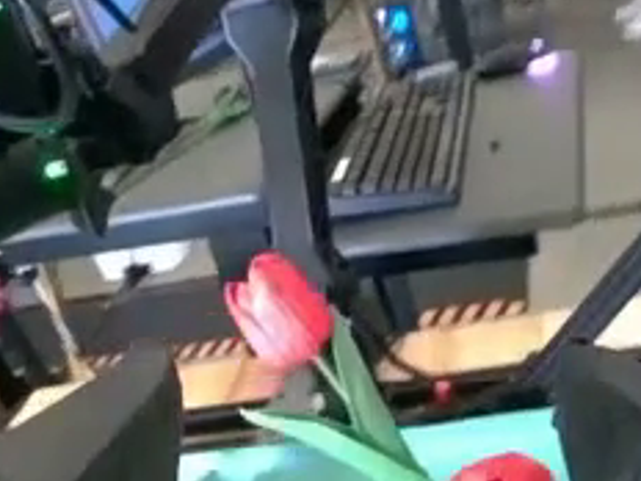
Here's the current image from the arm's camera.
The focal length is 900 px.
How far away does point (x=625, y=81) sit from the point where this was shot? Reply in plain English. I'd say 394 centimeters.
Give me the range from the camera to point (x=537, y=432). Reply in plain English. The depth is 69 centimeters.
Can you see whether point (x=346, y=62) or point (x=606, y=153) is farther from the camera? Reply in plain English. Farther: point (x=606, y=153)
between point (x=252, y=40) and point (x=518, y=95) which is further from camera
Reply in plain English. Point (x=518, y=95) is the farther one.
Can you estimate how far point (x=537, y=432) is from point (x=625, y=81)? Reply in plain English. Just about 356 centimeters.
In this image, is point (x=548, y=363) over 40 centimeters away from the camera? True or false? True
